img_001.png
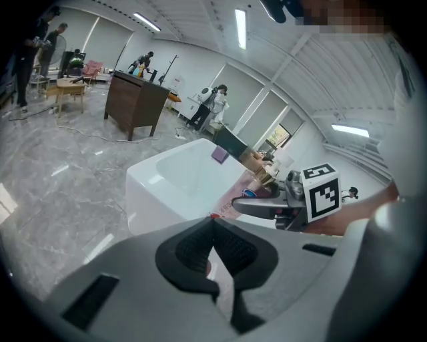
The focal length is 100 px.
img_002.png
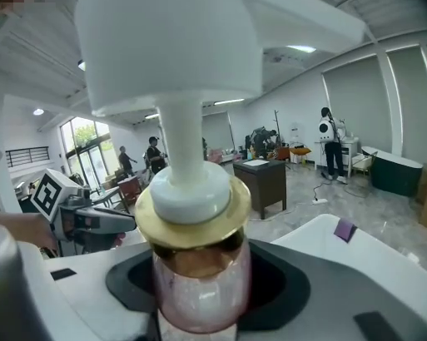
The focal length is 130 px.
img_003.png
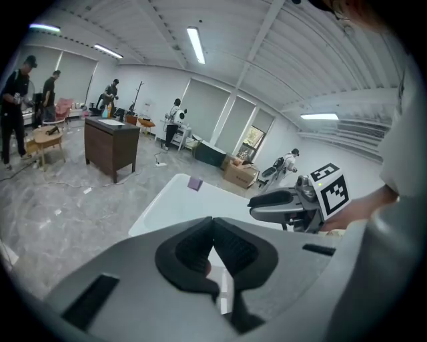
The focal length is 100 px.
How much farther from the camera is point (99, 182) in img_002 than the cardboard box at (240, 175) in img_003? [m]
2.07

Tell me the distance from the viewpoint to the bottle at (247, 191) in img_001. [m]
0.19

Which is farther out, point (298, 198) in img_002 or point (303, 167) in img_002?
point (303, 167) in img_002

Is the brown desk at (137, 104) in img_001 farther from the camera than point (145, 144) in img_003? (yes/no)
no

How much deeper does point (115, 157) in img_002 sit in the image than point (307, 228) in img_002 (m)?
4.28

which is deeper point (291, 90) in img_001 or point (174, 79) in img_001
point (174, 79) in img_001

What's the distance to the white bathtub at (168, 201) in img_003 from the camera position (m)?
0.76

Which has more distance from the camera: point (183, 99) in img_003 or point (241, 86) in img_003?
point (183, 99) in img_003

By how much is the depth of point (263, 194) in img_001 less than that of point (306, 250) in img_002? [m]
0.49

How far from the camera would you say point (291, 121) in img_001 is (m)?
3.03

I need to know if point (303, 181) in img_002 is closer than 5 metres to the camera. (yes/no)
yes

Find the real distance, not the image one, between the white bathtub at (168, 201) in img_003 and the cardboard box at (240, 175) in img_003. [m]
2.33

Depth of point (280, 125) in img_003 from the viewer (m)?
3.49

